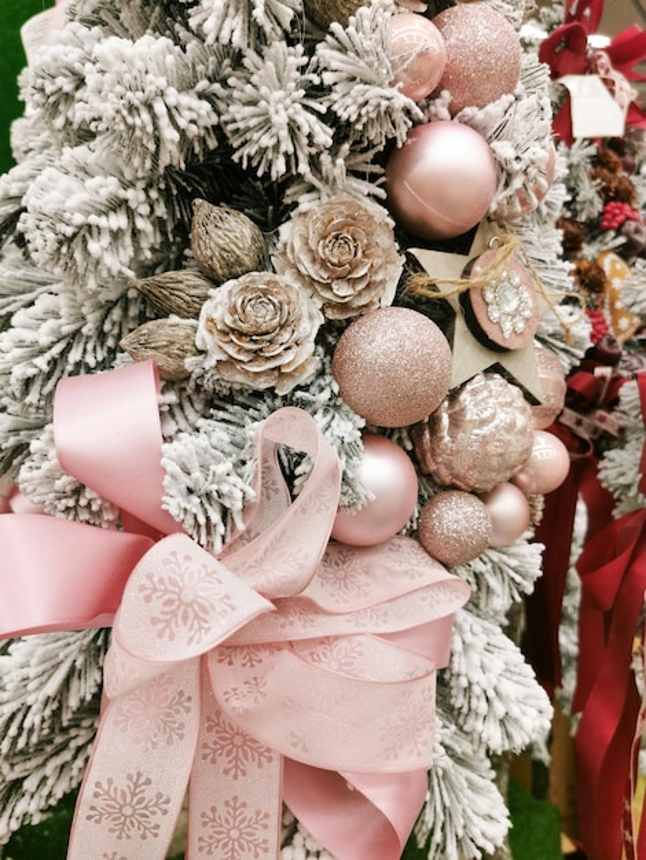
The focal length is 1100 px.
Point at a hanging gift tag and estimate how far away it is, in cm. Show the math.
Position in the image: (593, 107)
Edges: (571, 74), (612, 136)
Size in pixels = √((612 - 571)² + (136 - 74)²) = 74 px
Actual size ≈ 5.3 cm
Distance from the camera = focal length · actual size / size in pixels = 1100 · 5.3 / 74 = 78.8 cm
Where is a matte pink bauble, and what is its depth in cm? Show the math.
Position in the image: (440, 180)
Edges: (417, 235), (465, 125)
Size in pixels = √((465 - 417)² + (235 - 125)²) = 120 px
Actual size ≈ 6.1 cm
Distance from the camera = focal length · actual size / size in pixels = 1100 · 6.1 / 120 = 55.9 cm
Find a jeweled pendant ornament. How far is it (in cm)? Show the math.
Position in the image: (500, 302)
Edges: (489, 249), (511, 349)
Size in pixels = √((511 - 489)² + (349 - 249)²) = 102 px
Actual size ≈ 5.6 cm
Distance from the camera = focal length · actual size / size in pixels = 1100 · 5.6 / 102 = 60.4 cm
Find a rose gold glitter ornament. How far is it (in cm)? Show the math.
Position in the image: (392, 367)
Edges: (385, 308), (399, 426)
Size in pixels = √((399 - 385)² + (426 - 308)²) = 119 px
Actual size ≈ 5.9 cm
Distance from the camera = focal length · actual size / size in pixels = 1100 · 5.9 / 119 = 54.5 cm
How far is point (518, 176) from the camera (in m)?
0.576
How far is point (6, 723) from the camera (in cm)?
55.3
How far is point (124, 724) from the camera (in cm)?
52.0
